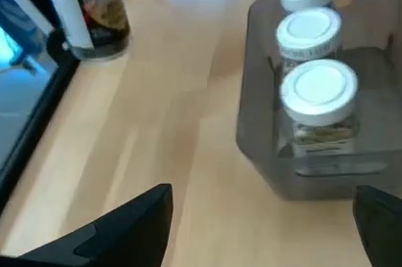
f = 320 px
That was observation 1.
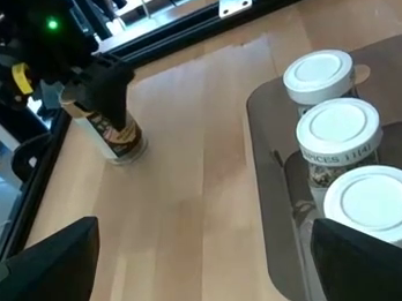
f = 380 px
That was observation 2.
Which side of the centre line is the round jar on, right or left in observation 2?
right
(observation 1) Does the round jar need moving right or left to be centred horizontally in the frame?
left
